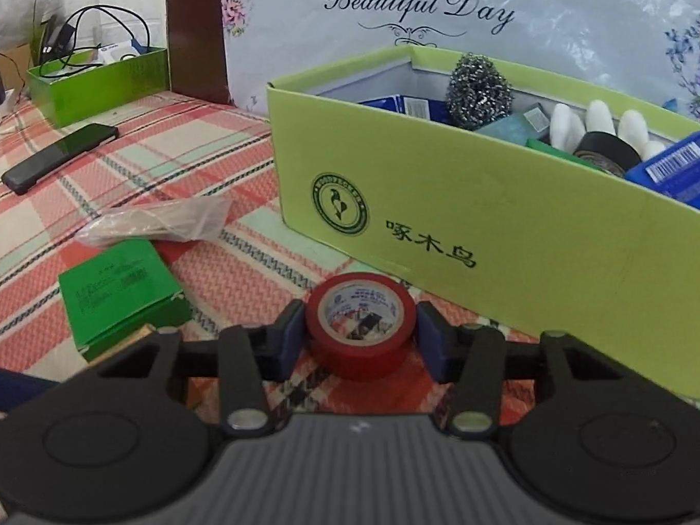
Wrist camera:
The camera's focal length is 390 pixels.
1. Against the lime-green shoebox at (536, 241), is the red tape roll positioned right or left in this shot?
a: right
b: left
b
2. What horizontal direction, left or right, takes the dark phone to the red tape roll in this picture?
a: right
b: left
a
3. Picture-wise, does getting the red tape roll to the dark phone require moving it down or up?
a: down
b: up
b
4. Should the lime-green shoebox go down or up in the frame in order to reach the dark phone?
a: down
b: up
b
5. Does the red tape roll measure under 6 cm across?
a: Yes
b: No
a
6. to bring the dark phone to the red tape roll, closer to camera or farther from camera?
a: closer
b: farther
a
